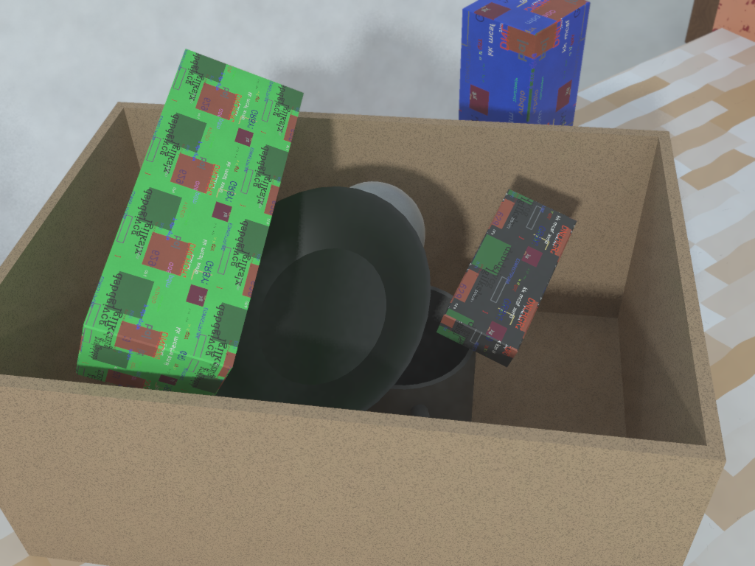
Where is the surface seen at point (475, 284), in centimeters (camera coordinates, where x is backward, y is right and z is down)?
(-49.3, 5.7, 0.1)

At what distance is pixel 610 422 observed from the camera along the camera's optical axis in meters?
0.589

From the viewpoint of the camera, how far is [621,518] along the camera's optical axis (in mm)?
407

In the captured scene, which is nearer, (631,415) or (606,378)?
(631,415)

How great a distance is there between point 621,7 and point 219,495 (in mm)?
2863

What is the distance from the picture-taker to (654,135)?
0.550m

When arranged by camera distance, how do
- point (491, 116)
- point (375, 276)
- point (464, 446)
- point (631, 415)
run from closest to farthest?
point (464, 446) < point (375, 276) < point (631, 415) < point (491, 116)

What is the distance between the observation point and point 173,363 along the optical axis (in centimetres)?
41.5

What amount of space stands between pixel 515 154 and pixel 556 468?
10.01 inches

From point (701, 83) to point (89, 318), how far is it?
0.754m

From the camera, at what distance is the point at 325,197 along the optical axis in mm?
510

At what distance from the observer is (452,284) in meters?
0.665

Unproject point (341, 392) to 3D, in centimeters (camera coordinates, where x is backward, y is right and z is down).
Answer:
(-46.9, -2.0, 6.1)

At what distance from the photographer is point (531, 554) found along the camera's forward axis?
44.1cm

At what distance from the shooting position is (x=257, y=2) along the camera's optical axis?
3.346 feet

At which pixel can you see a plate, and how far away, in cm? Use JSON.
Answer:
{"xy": [332, 303], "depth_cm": 49.9}

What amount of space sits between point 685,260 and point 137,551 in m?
0.359
